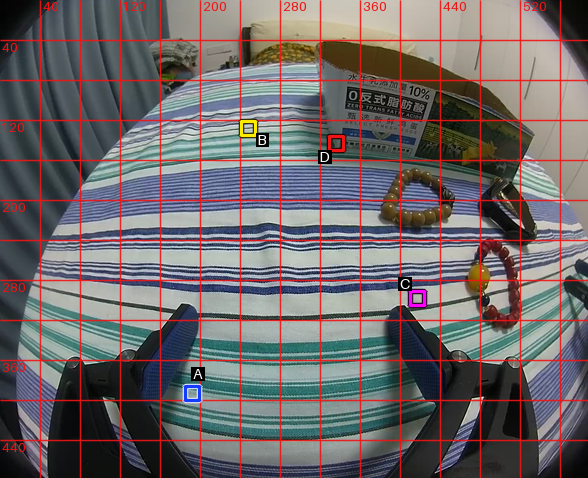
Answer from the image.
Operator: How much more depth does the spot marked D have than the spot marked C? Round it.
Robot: approx. 9 cm
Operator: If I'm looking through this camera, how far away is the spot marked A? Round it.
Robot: approx. 8 cm
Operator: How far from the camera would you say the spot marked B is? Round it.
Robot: approx. 23 cm
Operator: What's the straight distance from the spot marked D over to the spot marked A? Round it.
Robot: approx. 22 cm
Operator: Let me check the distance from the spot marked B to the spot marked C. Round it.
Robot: approx. 23 cm
